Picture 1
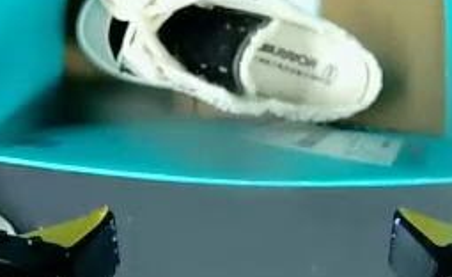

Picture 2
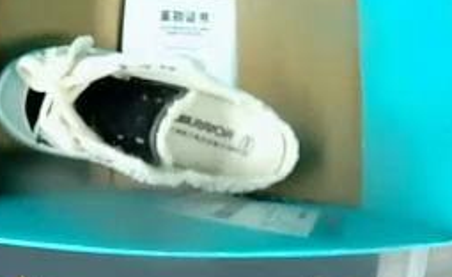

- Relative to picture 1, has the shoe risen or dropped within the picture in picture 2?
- Dropped.
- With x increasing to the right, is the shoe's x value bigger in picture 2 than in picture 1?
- No.
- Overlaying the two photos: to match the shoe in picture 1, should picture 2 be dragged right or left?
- Right.
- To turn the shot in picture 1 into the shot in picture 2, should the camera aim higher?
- Yes.
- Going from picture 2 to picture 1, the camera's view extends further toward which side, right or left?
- Left.
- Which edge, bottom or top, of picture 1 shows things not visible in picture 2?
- Bottom.
